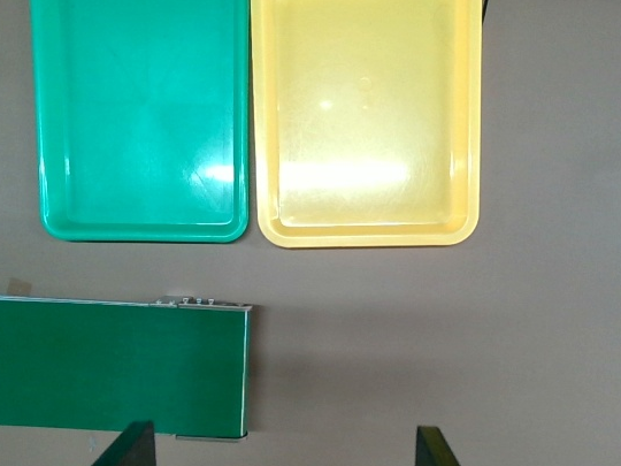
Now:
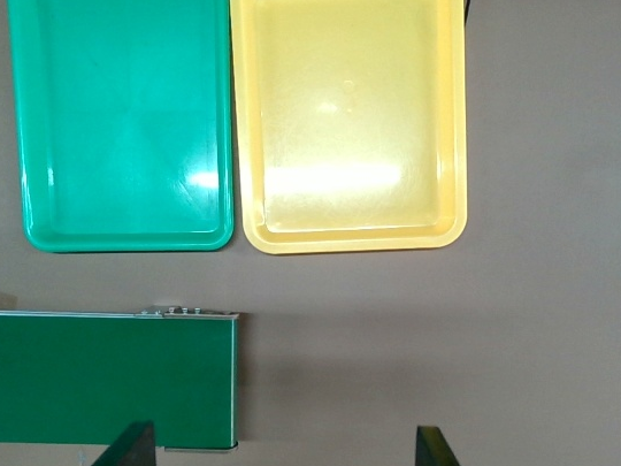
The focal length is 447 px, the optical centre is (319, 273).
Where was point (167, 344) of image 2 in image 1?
[181, 334]
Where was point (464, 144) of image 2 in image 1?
[477, 143]
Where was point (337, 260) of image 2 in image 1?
[349, 255]
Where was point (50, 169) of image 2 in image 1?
[67, 158]
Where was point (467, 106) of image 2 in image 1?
[481, 106]
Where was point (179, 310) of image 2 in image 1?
[193, 300]
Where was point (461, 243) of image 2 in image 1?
[472, 241]
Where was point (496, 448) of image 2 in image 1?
[500, 444]
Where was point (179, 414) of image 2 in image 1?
[191, 403]
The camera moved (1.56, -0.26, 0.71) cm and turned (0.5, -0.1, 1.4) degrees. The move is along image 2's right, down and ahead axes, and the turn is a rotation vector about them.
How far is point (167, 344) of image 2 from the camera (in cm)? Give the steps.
Same point in image 1: (181, 334)
Lens distortion: small
Corrected for the turn = (181, 334) rotated by (-0.5, 0.1, -1.4) degrees = (183, 341)
Parallax in x = 183 − 167 = 16 px
Pixels from centre = 183 − 319 = -136 px
Depth = (focal length × move right − pixels from centre × move ahead) ÷ parallax = (447 × 1.56 − (-136) × 0.71) ÷ 16 = (697.32 − (-96.56)) ÷ 16 = 793.88 ÷ 16 = 49.6 cm
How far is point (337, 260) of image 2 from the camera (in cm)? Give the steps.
Same point in image 1: (349, 255)
Lens distortion: small
Corrected for the turn = (349, 255) rotated by (-0.5, 0.1, -1.4) degrees = (349, 258)
Parallax in x = 349 − 337 = 12 px
Pixels from centre = 349 − 319 = 30 px
Depth = (focal length × move right − pixels from centre × move ahead) ÷ parallax = (447 × 1.56 − 30 × 0.71) ÷ 12 = (697.32 − 21.3) ÷ 12 = 676.02 ÷ 12 = 56.3 cm
